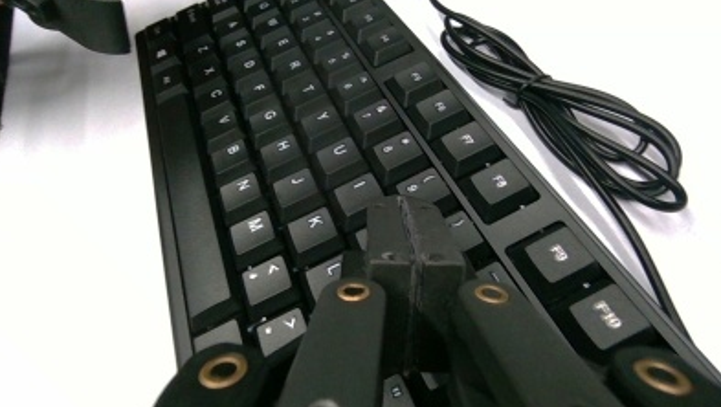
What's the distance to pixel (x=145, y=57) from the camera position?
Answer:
21.4 centimeters
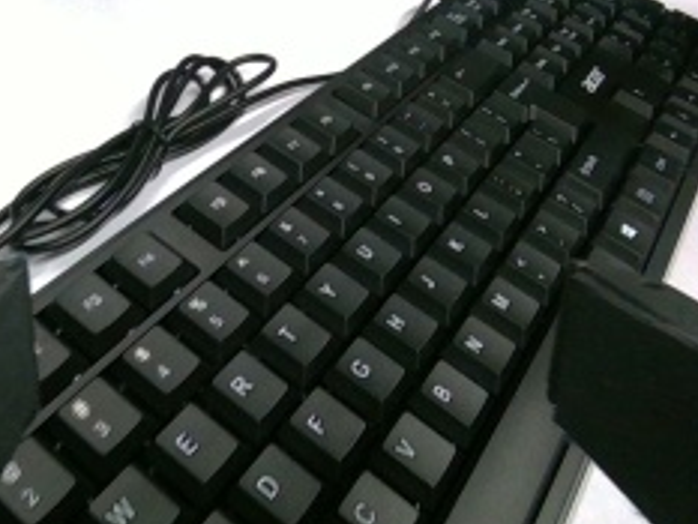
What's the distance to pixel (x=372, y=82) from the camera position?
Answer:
24.1 centimeters
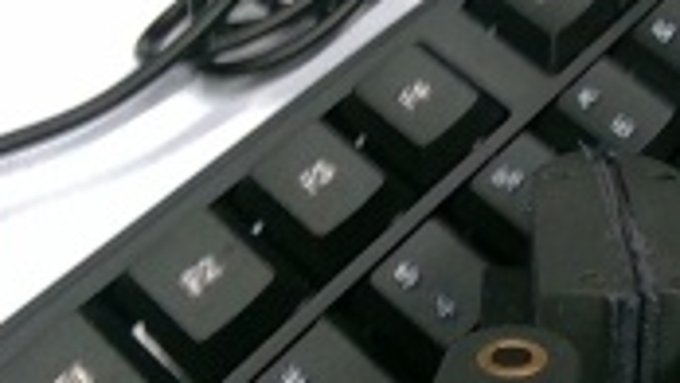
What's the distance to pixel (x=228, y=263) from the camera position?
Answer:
11.2 centimeters
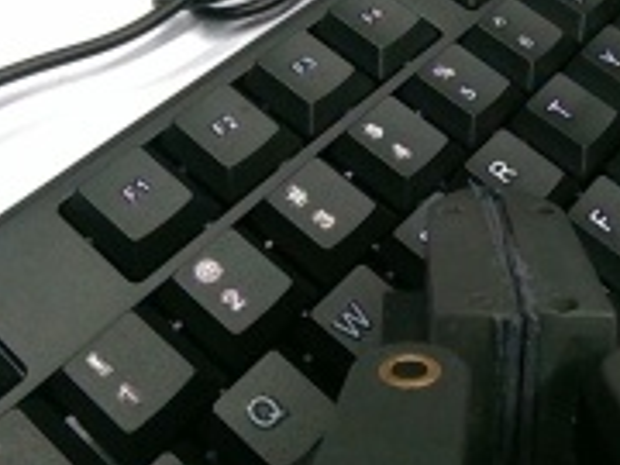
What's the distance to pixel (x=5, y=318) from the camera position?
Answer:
11.7 centimeters
